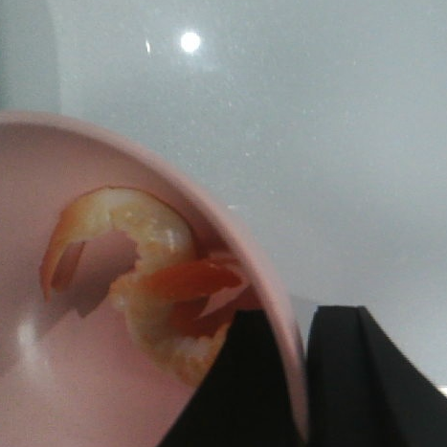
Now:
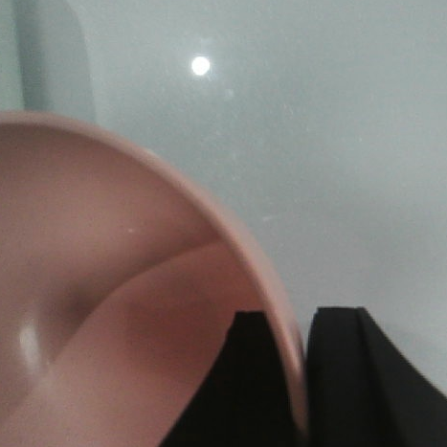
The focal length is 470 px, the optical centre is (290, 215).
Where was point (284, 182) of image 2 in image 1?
[282, 255]
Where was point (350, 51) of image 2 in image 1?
[382, 103]
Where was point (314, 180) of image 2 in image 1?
[319, 258]
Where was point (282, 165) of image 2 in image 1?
[282, 233]
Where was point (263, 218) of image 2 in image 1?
hidden
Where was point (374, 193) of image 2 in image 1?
[392, 286]
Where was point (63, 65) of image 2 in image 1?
[19, 64]
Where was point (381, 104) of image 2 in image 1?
[412, 176]
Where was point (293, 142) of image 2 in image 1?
[299, 206]
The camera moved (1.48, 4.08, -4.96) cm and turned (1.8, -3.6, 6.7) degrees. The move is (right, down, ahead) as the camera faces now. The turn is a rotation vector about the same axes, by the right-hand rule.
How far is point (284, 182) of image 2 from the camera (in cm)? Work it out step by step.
In image 1: (282, 255)
Lens distortion: small
With the camera's turn undone = (282, 255) rotated by (-1.8, 3.6, -6.7) degrees = (317, 269)
Shift in y = 269 - 182 = 87 px
Pixels from centre = 269 - 215 = 54 px
Depth = (focal length × move down - pixels from centre × move ahead) / shift = (470 × 4.08 - 54 × (-4.96)) / 87 = (1917.6 - (-267.84)) / 87 = 2185.44 / 87 = 25.1 cm
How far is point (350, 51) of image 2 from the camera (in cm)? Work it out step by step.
In image 1: (382, 103)
Lens distortion: small
With the camera's turn undone = (382, 103) rotated by (-1.8, 3.6, -6.7) degrees = (399, 105)
Shift in y = 105 - 51 = 54 px
Pixels from centre = 105 - 215 = -110 px
Depth = (focal length × move down - pixels from centre × move ahead) / shift = (470 × 4.08 - (-110) × (-4.96)) / 54 = (1917.6 - 545.6) / 54 = 1372 / 54 = 25.4 cm
